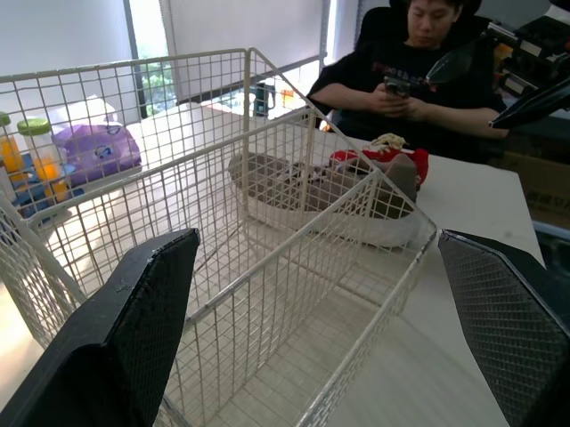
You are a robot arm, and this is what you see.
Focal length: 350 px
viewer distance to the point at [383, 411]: 11.0 inches
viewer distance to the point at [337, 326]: 13.6 inches
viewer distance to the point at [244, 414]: 10.5 inches
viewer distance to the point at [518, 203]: 23.2 inches
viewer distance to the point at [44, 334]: 10.5 inches
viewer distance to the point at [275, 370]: 11.8 inches
